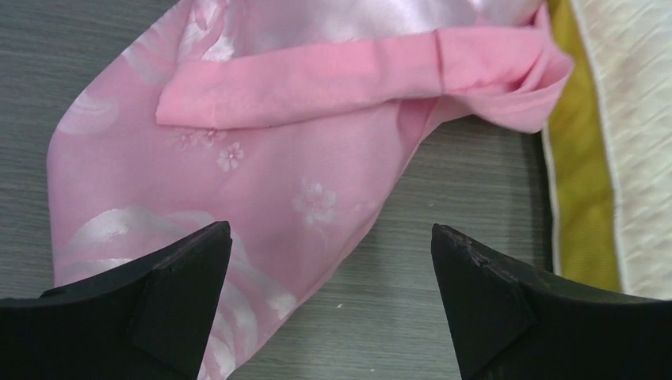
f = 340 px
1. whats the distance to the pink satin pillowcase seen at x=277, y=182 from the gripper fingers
49 mm
